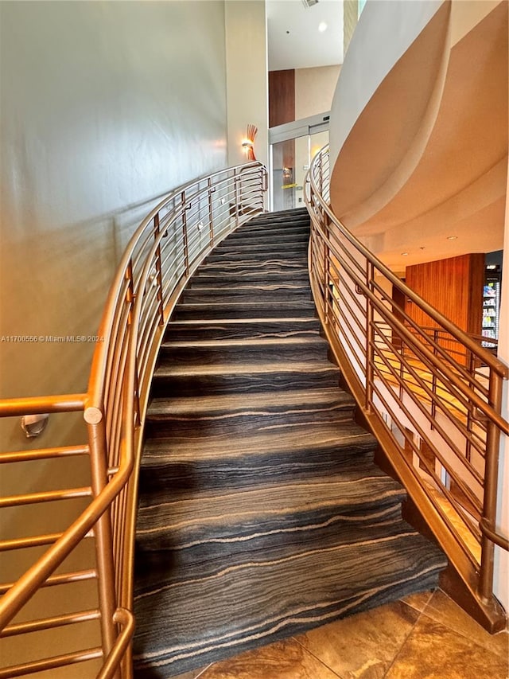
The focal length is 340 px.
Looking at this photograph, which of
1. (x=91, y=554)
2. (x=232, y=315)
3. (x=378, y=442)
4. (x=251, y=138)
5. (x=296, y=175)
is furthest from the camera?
(x=296, y=175)

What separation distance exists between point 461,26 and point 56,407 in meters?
1.99

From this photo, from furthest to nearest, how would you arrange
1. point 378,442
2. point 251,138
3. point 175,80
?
point 251,138
point 175,80
point 378,442

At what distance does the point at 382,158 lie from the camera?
309 cm

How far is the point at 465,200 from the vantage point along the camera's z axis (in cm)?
351

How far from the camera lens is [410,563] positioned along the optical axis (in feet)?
4.39

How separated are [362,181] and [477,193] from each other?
3.72 ft

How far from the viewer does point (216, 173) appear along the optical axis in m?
4.13

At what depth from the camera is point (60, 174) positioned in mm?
1864

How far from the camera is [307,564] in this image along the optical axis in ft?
4.34

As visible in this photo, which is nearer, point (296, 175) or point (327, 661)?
point (327, 661)

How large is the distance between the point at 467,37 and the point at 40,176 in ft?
6.58

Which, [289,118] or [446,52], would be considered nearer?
[446,52]

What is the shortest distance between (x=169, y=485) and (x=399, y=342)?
346 inches

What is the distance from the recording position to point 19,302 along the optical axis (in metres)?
1.56

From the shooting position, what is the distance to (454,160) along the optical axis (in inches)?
101

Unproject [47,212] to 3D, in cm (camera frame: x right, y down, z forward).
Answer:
(-109, -67, 176)

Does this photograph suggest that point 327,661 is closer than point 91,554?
Yes

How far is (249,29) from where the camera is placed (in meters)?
6.60

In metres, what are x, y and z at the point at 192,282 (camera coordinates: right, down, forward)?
(-0.61, -0.55, 3.27)

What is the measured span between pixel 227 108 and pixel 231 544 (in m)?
7.43

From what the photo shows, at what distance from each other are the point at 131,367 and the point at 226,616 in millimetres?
932

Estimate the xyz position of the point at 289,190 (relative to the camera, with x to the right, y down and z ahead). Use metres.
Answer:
(0.98, -4.13, 9.34)
